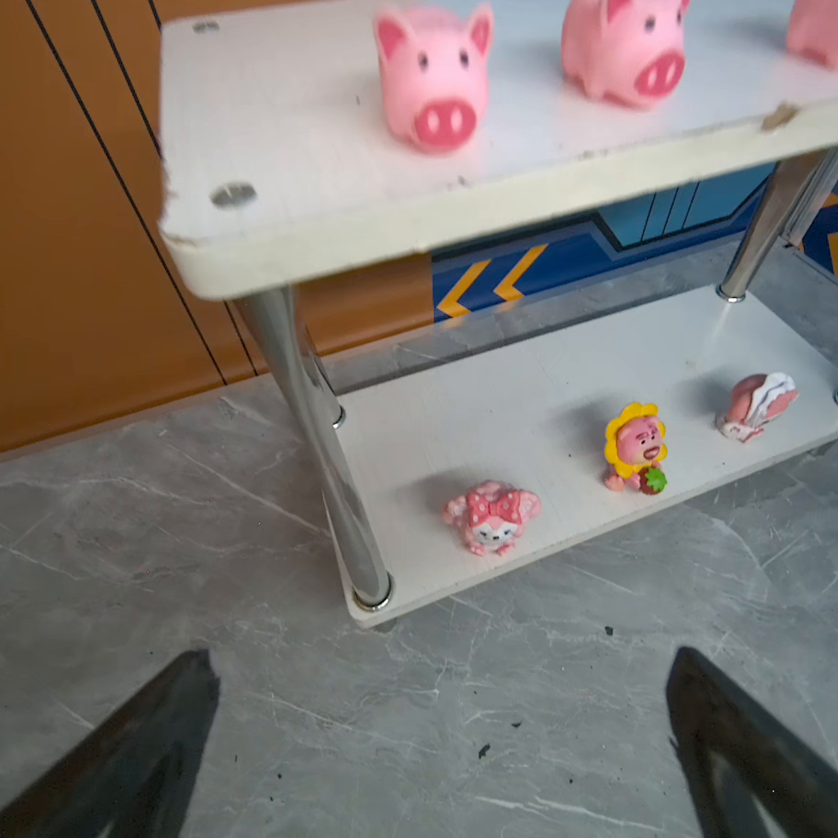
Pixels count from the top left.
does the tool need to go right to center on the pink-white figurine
Yes.
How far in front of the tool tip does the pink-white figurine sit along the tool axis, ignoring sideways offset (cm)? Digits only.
19.1
